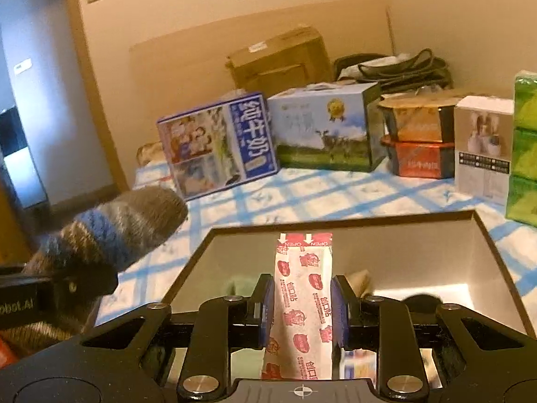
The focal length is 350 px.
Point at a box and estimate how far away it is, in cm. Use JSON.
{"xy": [219, 145], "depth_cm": 86.0}
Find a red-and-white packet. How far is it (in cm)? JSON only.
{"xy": [299, 347], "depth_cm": 14.1}
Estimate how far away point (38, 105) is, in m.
2.16
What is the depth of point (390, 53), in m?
1.75
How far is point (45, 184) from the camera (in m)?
2.40
